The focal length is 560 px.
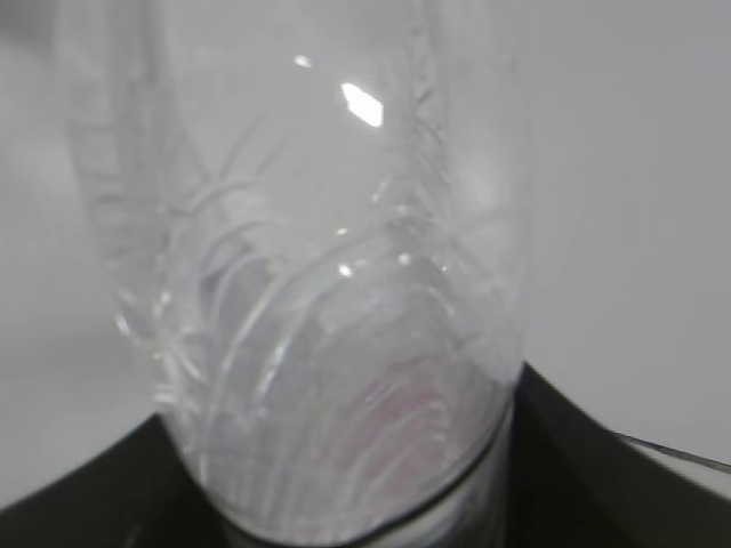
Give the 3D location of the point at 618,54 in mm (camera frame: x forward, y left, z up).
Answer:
(309, -137, 109)

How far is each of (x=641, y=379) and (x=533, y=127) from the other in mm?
154

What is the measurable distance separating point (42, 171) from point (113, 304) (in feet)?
0.227

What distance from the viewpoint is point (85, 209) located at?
0.251m

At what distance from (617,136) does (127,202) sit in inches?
10.14

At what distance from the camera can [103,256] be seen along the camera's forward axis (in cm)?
25.9

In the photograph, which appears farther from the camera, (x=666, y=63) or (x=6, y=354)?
(x=666, y=63)

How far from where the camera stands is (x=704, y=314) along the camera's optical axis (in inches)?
11.49

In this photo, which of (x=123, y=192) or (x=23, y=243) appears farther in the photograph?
(x=123, y=192)

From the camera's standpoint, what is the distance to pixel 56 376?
24.8 cm

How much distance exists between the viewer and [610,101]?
312mm

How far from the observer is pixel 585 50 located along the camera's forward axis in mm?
318

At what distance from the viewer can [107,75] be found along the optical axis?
0.258 metres

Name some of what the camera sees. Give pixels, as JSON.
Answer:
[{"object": "bottle", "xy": [332, 287]}]

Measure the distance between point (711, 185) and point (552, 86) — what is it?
0.100m

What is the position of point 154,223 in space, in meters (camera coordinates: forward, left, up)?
(0.268, 0.102, 0.014)

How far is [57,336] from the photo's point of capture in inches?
9.69

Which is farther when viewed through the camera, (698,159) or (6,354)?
(698,159)
